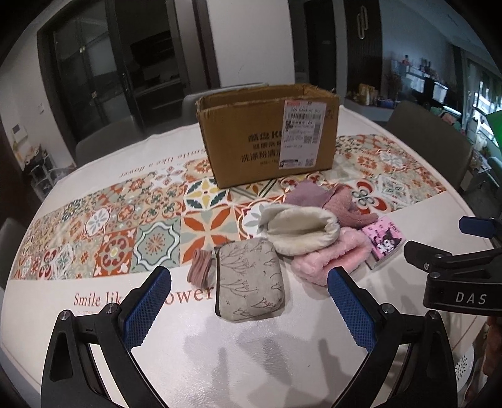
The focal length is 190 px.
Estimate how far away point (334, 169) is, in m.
0.361
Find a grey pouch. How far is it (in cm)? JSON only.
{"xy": [250, 287], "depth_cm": 20.5}
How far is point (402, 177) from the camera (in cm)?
32.7
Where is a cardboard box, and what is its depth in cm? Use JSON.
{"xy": [243, 123], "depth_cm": 26.5}
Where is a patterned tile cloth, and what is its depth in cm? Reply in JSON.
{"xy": [141, 222], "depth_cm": 31.9}
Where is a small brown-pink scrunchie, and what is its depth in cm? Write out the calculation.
Location: (201, 260)
Edge pixels: (190, 266), (209, 270)
Apparent span = √((209 - 190)² + (270 - 266)²) = 19 px
Actual span ≈ 2.2 cm
Distance from the camera = focal length × actual span / apparent span = 190 × 2.2 / 19 = 22.0 cm
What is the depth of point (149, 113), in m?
2.715
